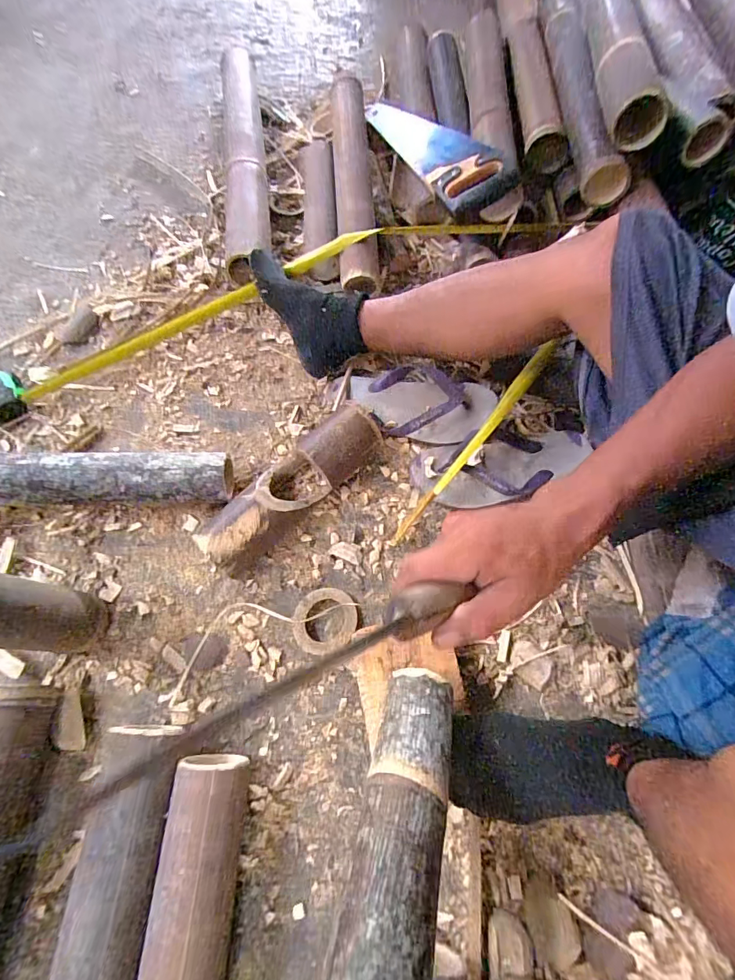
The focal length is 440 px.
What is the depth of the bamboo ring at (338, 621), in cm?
56.1
